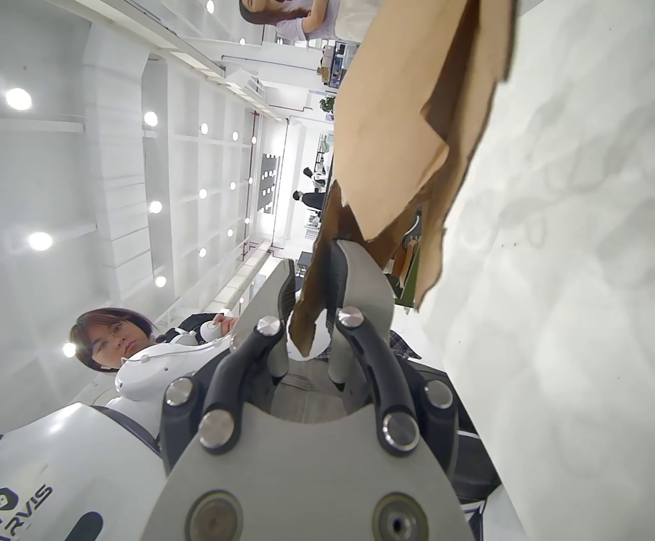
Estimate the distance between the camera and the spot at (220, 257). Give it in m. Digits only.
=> 6.16
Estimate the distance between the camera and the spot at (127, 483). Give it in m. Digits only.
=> 0.24
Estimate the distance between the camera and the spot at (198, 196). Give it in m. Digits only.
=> 5.22
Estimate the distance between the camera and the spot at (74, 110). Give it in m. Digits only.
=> 3.21
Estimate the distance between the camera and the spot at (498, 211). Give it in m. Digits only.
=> 0.36
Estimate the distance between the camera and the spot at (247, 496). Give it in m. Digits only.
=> 0.05
